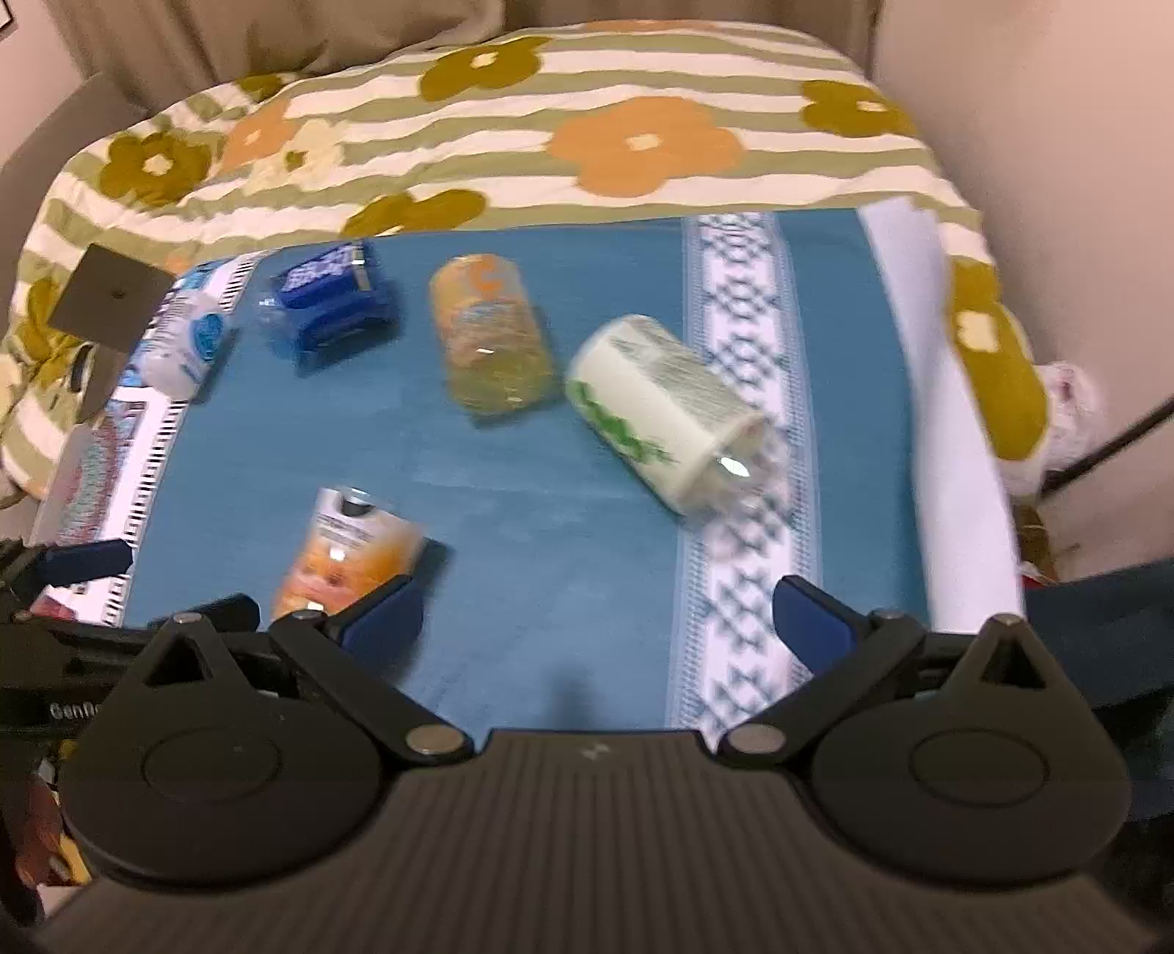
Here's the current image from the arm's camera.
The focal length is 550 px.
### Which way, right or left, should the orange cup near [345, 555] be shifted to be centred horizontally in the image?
right

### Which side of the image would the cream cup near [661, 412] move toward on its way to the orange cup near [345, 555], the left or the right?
left

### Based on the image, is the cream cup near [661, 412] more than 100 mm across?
no

